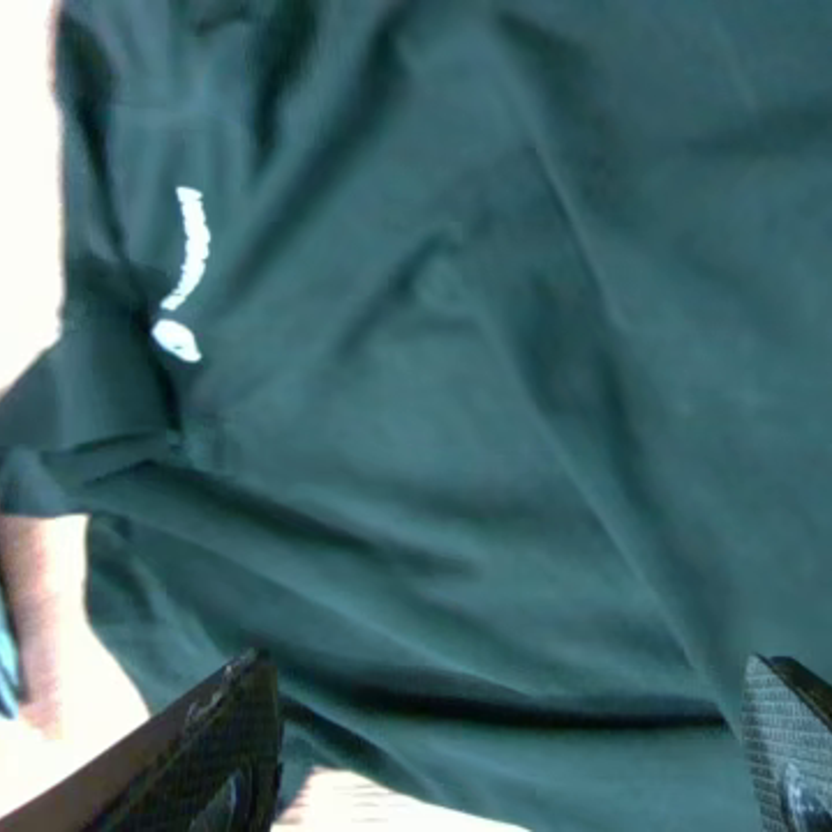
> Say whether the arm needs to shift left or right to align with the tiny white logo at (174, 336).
Left.
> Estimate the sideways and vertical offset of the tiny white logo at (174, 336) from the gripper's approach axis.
Left 0.187 metres, down 0.054 metres.
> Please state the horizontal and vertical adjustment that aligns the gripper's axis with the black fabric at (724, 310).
Right 0.057 metres, up 0.007 metres.
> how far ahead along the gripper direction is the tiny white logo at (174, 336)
0.298 metres.
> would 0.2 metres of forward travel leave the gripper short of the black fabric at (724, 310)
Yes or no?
No.
